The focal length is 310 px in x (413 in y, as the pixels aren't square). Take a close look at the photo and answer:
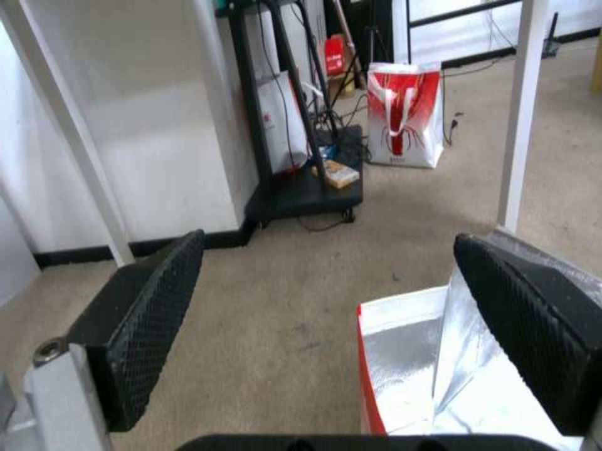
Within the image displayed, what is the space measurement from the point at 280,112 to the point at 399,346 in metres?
0.888

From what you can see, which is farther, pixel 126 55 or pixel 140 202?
pixel 140 202

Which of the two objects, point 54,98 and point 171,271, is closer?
point 171,271

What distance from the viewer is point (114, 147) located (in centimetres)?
97.5

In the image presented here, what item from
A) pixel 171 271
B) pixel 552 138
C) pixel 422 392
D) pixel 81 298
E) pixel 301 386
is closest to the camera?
pixel 171 271

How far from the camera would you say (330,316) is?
0.723 meters

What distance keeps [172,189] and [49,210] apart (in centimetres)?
52.7

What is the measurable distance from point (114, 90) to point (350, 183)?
30.06 inches

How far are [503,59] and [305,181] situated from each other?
2.199 meters

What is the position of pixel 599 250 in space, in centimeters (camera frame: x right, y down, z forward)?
(68.1, 4.1, 68.6)

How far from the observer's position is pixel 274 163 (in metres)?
1.112

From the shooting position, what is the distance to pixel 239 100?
106.4 cm

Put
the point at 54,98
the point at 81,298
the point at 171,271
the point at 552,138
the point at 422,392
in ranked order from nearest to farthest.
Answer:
the point at 171,271 < the point at 422,392 < the point at 54,98 < the point at 81,298 < the point at 552,138

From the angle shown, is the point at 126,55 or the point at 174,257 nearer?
the point at 174,257

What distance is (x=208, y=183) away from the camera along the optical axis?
0.973 meters

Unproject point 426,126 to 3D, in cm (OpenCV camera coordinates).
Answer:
(46.9, -28.4, 113.7)

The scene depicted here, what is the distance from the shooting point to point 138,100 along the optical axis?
904 millimetres

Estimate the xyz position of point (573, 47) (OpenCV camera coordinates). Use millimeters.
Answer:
(2000, -991, 2205)

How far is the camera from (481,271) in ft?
0.336

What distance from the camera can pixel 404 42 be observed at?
98.44 inches

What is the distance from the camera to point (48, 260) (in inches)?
47.76

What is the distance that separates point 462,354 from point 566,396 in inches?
12.18

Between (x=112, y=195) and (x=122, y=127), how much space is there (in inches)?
7.81
